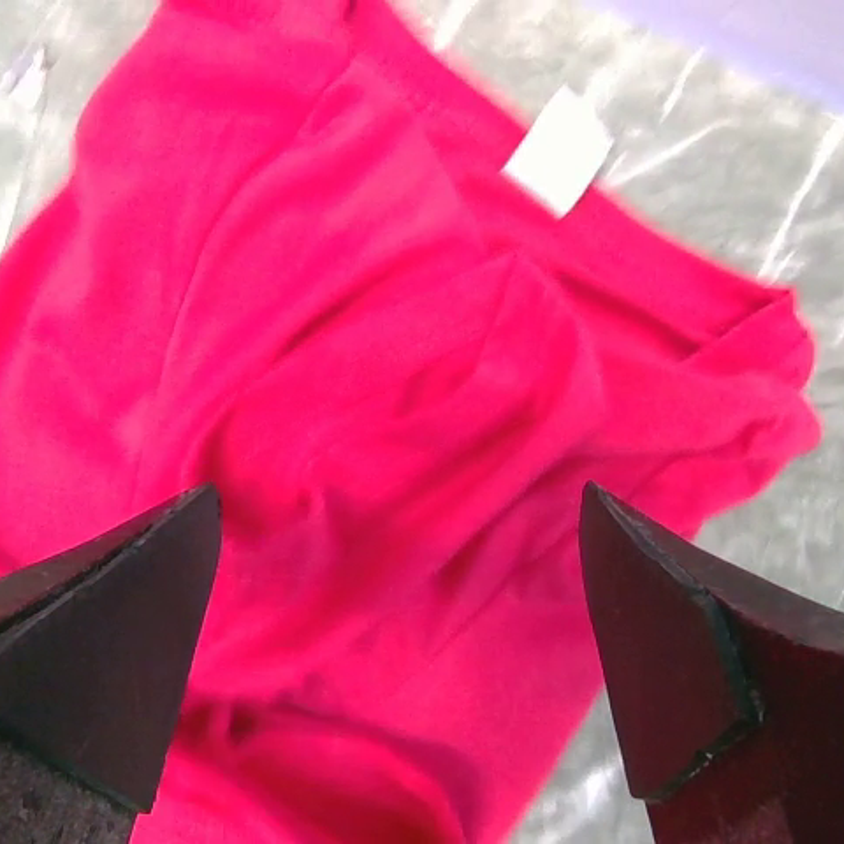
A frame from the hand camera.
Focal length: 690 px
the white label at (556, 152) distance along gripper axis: 141mm.
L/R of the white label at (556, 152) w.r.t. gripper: Right.
